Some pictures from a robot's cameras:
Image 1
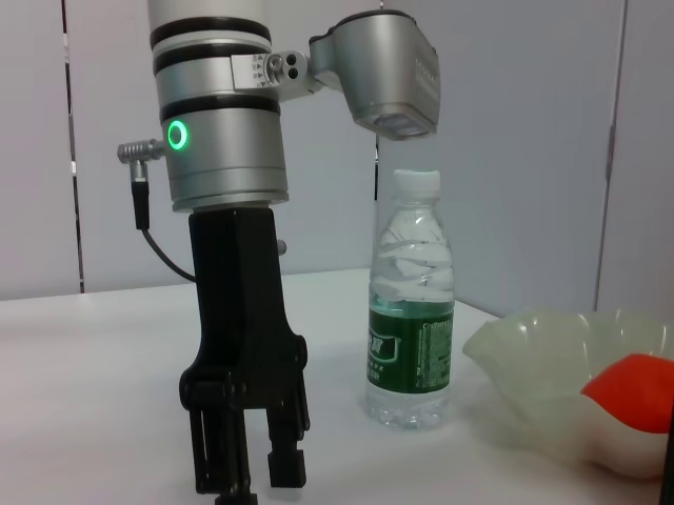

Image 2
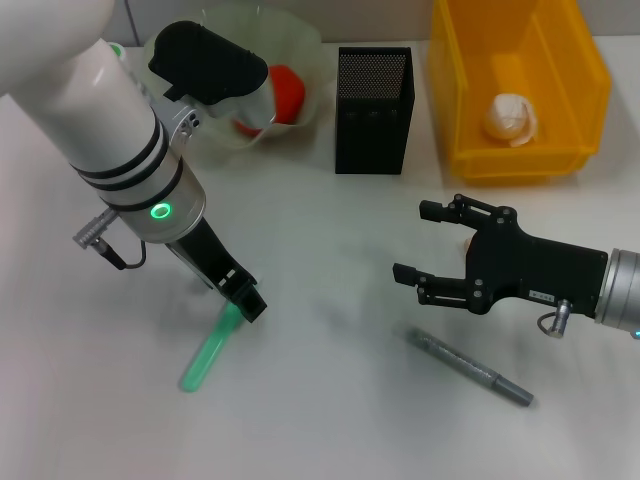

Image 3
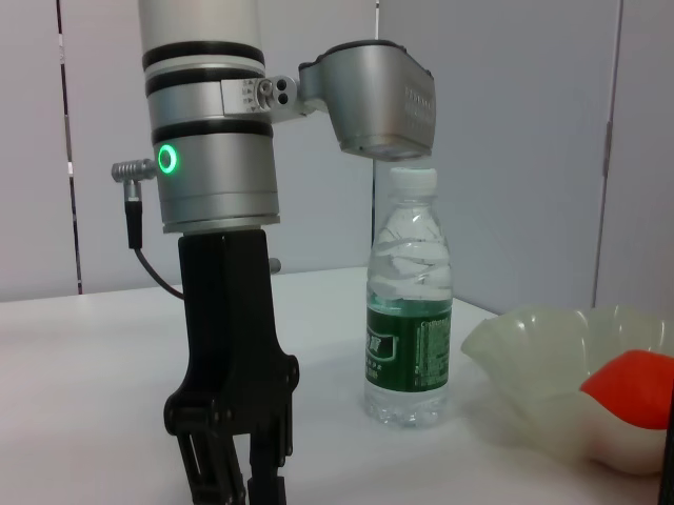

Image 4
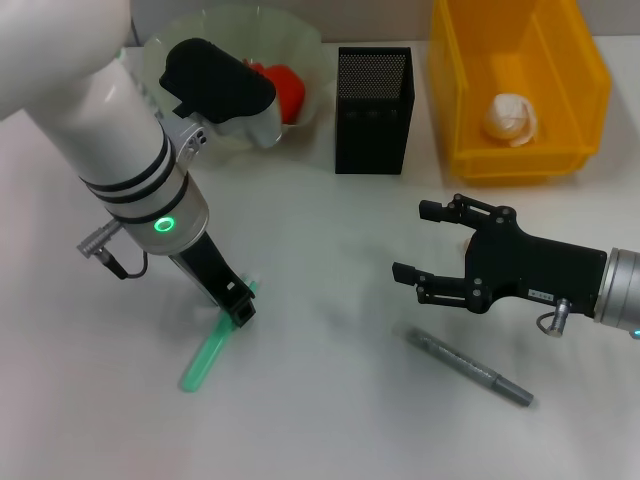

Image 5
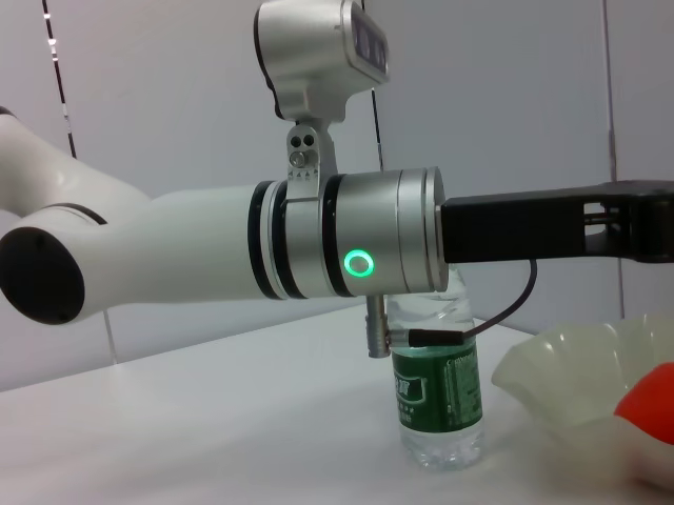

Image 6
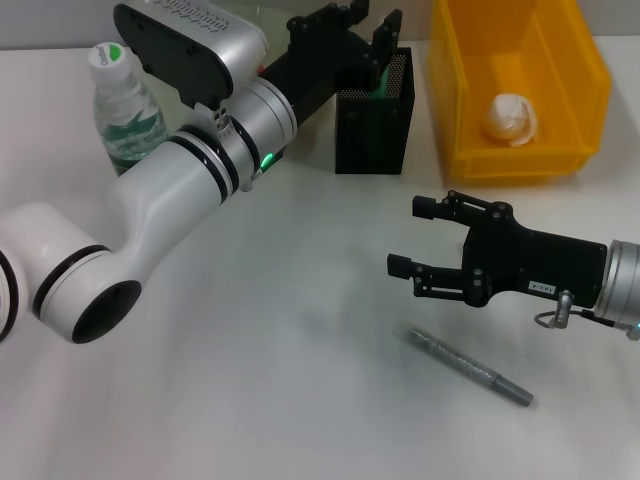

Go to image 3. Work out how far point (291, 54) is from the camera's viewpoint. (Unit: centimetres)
84.4 centimetres
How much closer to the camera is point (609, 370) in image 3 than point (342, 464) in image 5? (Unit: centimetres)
7.1 centimetres
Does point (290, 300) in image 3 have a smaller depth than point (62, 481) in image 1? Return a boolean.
false
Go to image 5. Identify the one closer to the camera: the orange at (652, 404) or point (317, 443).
the orange at (652, 404)
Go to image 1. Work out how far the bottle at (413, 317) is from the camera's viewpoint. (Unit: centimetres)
42.0 centimetres
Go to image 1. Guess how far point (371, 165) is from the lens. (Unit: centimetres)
92.1 centimetres
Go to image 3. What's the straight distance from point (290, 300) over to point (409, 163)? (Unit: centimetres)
24.4 centimetres
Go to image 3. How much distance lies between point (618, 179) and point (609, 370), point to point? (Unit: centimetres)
22.6 centimetres
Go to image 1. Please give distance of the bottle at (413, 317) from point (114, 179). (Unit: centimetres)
50.7 centimetres
